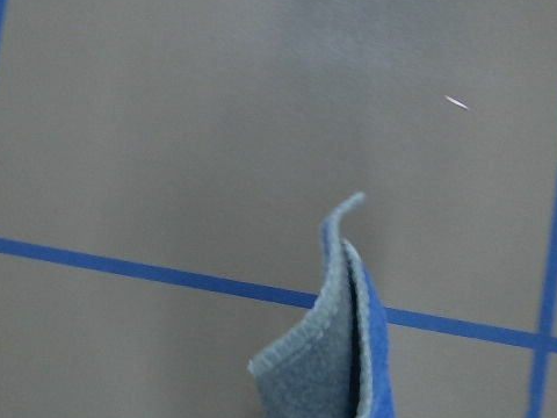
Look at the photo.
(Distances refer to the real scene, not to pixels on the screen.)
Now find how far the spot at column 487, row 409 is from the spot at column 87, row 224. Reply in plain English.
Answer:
The distance of the spot at column 87, row 224 from the spot at column 487, row 409 is about 29.2 cm.
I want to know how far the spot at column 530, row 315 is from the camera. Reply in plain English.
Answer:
The distance from the camera to the spot at column 530, row 315 comes out to 34.9 cm.
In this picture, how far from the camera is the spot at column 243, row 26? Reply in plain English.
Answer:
The distance from the camera to the spot at column 243, row 26 is 36.7 cm.
